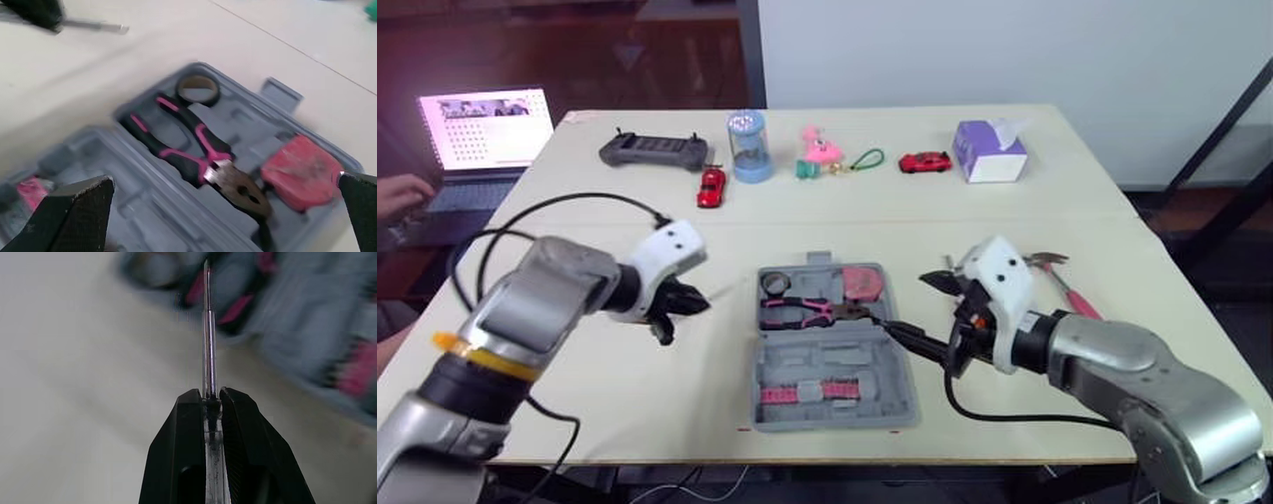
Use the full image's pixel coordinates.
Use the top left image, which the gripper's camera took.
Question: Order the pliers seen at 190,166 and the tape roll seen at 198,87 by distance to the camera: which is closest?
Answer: The pliers

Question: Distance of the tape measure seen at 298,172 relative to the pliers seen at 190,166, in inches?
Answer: 3.4 inches

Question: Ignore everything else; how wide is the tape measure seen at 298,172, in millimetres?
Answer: 59 millimetres

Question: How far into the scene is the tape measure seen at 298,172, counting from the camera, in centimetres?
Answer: 26.1 centimetres

